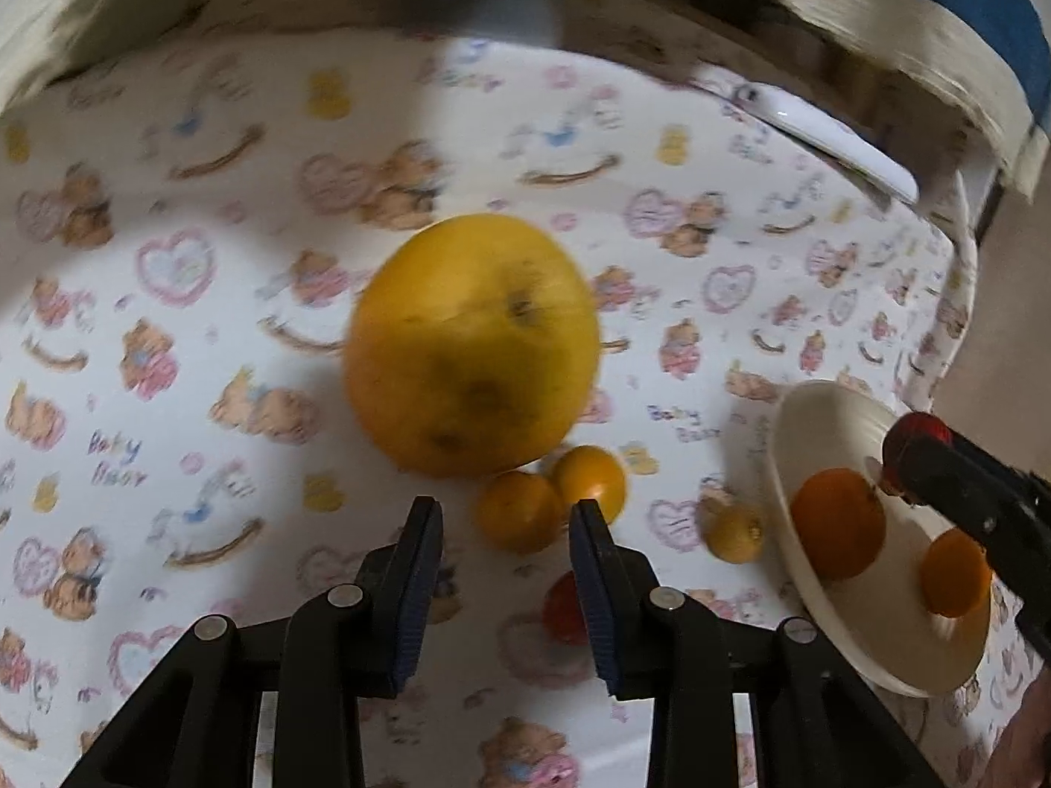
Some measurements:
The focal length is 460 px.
Query: Give the pixel coordinates of the large yellow fruit. If it isn't there, say skip.
Result: [474, 344]
Query: Give a pixel on a small red fruit, and its distance along the optical axis in m. If it isn't there, say skip.
Result: [561, 608], 0.125 m
Query: Locate a small yellow fruit and estimate the distance from the camera (m). If it isn't there, say skip.
Result: [734, 532], 0.155 m
Query: Can the camera see the bowl right now?
Result: Yes
